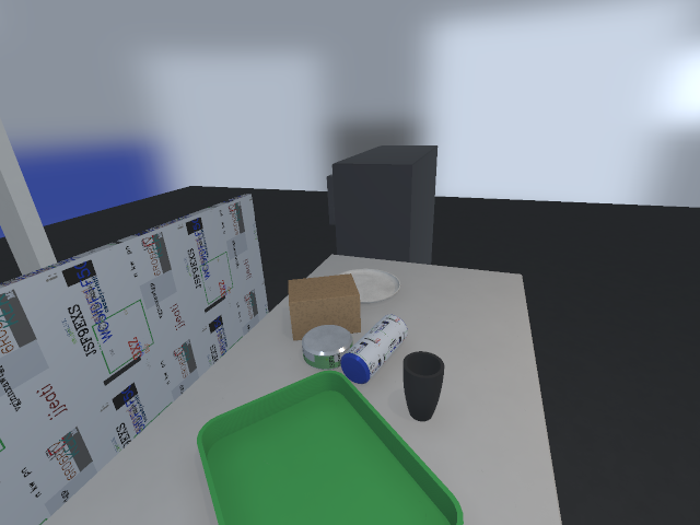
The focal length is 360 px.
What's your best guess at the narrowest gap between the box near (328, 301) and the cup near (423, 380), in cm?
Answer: Roughly 18.2 cm
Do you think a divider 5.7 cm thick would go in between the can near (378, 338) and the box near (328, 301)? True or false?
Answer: False
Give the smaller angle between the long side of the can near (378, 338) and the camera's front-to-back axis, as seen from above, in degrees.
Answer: Roughly 35 degrees
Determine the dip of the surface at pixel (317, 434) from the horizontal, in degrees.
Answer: Roughly 0 degrees
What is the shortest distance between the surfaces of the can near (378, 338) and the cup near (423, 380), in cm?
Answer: Roughly 5.8 cm
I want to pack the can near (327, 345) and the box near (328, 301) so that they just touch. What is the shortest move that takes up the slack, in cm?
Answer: Roughly 0.9 cm
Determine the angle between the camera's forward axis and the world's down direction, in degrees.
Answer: Roughly 67 degrees
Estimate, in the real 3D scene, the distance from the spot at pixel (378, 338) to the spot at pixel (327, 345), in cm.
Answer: Roughly 8.4 cm
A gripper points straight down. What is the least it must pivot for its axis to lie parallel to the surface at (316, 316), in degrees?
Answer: Roughly 0 degrees
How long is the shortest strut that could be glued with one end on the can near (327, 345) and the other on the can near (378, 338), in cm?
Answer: Roughly 0.7 cm
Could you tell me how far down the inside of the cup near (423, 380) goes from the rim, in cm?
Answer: Roughly 8.0 cm
